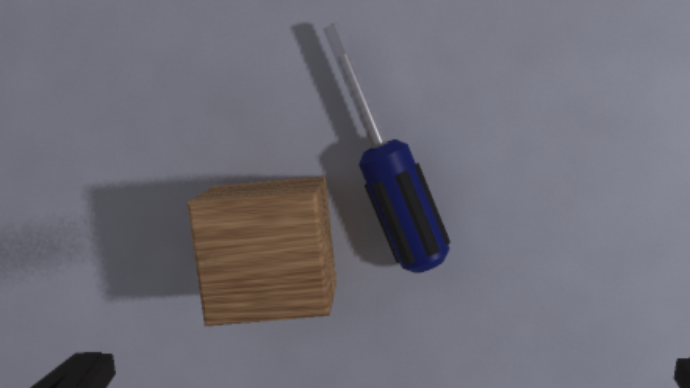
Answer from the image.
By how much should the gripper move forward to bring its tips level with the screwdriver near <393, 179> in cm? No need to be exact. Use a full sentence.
Along where the gripper points, the separation between its tips and the screwdriver near <393, 179> is 12 cm.
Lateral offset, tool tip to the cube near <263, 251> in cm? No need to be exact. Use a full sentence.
The lateral move that lines the hand up with the cube near <263, 251> is 4 cm to the left.
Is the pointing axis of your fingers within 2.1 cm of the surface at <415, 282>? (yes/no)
no
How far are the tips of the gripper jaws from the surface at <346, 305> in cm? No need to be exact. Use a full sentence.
The distance from the fingertips to the surface at <346, 305> is 14 cm.
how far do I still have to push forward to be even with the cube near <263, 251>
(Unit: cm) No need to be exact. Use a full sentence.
Along where the gripper points, the separation between its tips and the cube near <263, 251> is 9 cm.
